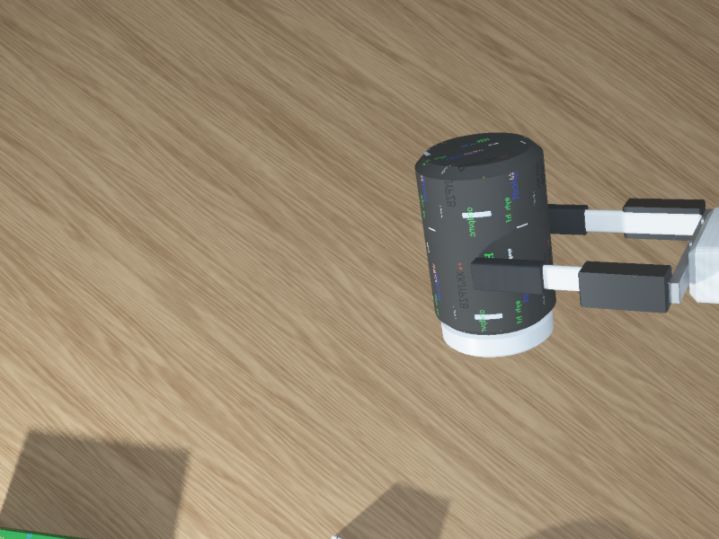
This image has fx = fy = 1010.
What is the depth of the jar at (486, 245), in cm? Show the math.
Physical size ≈ 13.5 cm
Edges: (476, 134), (496, 356)
Size in the image = sqrt((496 - 476)^2 + (356 - 134)^2) = 223 px
Depth = focal length * physical size / size in the image = 1010 * 13.5 / 223 = 61.1 cm
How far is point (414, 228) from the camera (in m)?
0.930
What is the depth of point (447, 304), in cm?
61.2
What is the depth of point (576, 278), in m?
0.554
